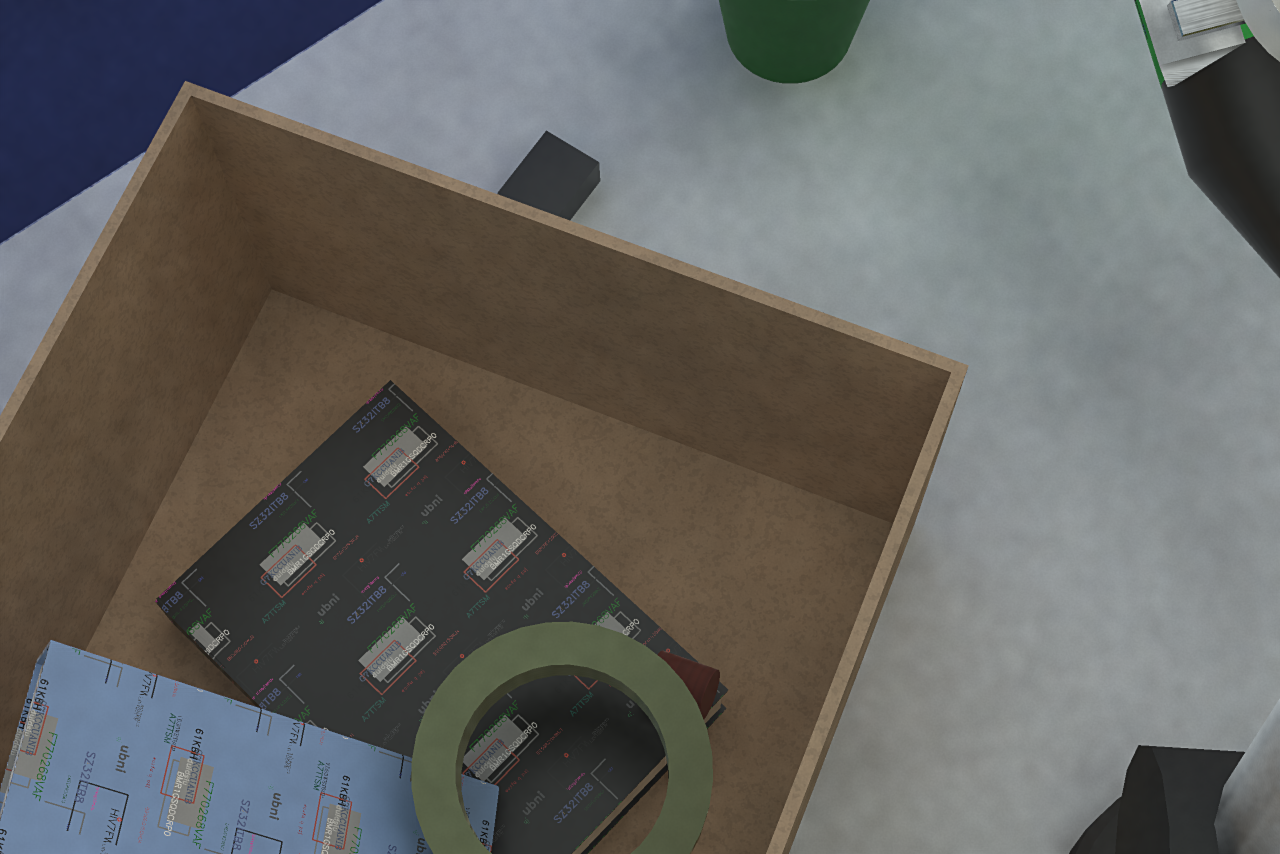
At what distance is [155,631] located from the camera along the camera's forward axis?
0.867m

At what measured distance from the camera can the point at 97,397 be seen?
78.4 cm

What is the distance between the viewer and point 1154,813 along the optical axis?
2.276 ft

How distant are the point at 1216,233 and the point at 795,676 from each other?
0.276m

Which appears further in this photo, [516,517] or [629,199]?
[629,199]

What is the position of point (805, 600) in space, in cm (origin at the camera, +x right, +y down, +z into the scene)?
(6.8, 7.1, 86.8)

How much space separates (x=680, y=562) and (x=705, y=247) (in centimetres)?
14.6

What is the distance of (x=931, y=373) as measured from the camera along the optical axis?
2.397 feet

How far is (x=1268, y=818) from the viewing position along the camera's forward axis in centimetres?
61.9

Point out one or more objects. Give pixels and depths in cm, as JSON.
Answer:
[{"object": "block", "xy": [553, 177], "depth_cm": 92.3}]

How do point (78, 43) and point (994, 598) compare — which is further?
point (78, 43)

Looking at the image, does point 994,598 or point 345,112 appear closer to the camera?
point 994,598

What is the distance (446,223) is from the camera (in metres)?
0.780

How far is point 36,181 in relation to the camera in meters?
1.164

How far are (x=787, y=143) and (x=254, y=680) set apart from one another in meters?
0.336

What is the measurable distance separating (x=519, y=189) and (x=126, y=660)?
26.0 centimetres

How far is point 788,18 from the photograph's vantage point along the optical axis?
2.920 feet

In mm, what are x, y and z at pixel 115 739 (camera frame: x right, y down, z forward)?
(-180, 107, 727)
